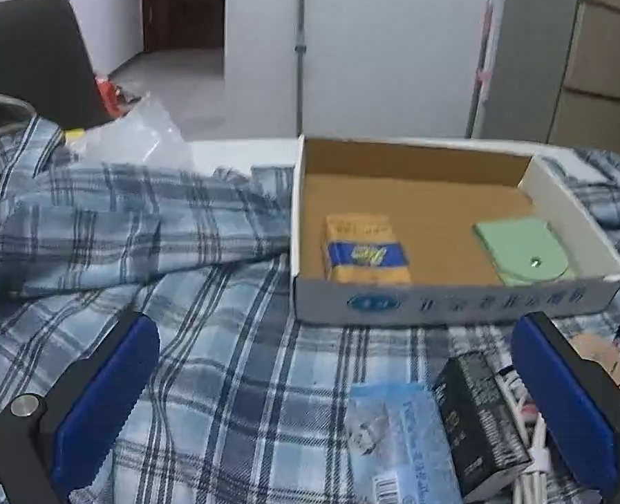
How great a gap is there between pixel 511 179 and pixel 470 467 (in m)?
0.33

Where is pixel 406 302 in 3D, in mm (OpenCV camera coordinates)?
(57, 31, 249)

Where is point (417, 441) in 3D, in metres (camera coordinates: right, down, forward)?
(0.046, 0.087, 0.174)

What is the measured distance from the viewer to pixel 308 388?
23.0 cm

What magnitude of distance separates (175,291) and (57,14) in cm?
76.6

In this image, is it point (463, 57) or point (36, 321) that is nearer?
point (36, 321)

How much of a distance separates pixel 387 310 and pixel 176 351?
12.8 centimetres

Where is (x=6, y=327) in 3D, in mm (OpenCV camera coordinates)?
(-189, 54, 214)

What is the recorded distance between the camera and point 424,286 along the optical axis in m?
0.24

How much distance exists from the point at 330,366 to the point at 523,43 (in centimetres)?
129.2

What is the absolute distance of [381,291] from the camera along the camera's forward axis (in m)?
0.24

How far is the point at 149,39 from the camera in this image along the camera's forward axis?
3.60m

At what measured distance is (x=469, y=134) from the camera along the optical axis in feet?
3.83

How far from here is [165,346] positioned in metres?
0.24

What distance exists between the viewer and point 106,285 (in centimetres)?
25.2

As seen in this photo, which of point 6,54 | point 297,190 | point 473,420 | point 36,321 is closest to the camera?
point 473,420

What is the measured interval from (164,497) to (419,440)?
0.394 feet

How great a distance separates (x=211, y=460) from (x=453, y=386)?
0.12 m

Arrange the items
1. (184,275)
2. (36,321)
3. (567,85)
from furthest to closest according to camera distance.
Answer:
(567,85) → (184,275) → (36,321)

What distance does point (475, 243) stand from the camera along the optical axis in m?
0.33

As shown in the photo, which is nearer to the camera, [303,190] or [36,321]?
[36,321]

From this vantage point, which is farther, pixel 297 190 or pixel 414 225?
pixel 414 225

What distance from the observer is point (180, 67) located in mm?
3309
